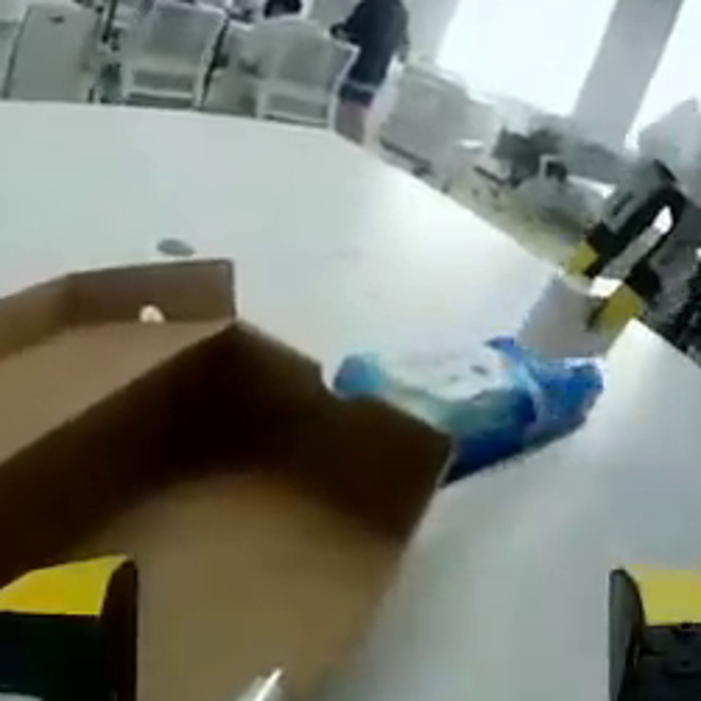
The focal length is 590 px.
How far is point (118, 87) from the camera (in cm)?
281.5
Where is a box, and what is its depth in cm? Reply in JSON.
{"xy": [46, 428], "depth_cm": 23.7}
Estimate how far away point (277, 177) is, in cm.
92.7
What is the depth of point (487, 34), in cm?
536.5
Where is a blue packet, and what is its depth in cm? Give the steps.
Position in the image: (506, 400)
Opposite edges: (464, 350), (477, 470)
Apparent size = √((477 - 464)² + (470 - 350)²) = 121 px
True size ≈ 9.5 cm
Depth = focal length · true size / apparent size = 590 · 9.5 / 121 = 46.3 cm
